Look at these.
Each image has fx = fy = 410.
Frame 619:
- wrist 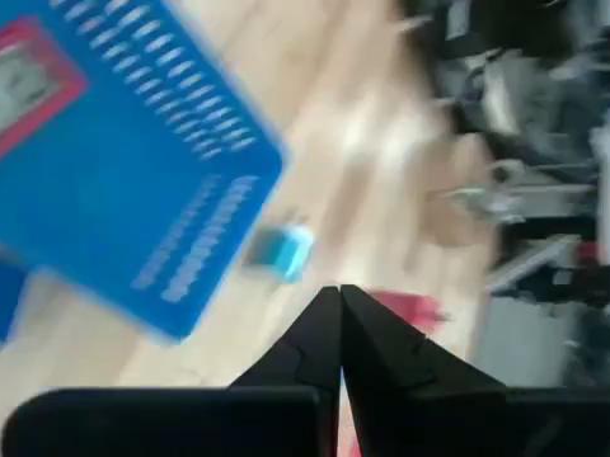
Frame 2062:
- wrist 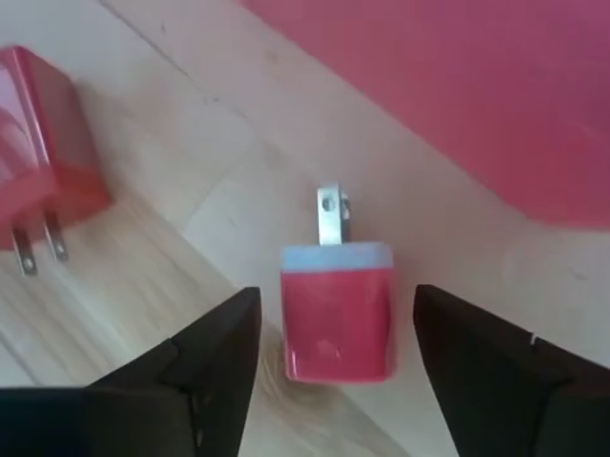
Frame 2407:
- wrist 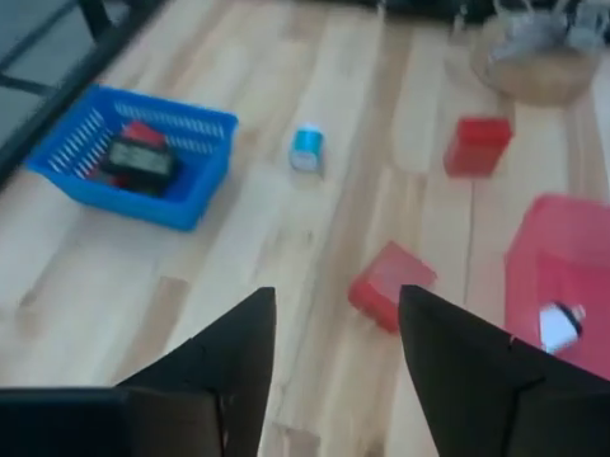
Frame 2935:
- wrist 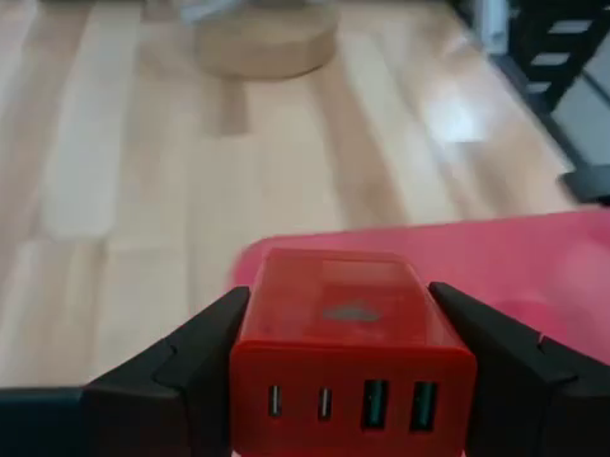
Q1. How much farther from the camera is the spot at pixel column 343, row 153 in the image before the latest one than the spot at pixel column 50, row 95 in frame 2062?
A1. 29.3 centimetres.

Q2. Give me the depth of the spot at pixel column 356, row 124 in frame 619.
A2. About 36.6 centimetres.

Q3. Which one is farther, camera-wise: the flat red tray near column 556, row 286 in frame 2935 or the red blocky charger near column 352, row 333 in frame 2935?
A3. The flat red tray.

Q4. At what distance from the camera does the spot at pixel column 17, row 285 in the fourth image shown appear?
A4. About 20.6 centimetres.

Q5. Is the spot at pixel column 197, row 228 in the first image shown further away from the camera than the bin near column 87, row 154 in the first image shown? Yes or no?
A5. Yes.

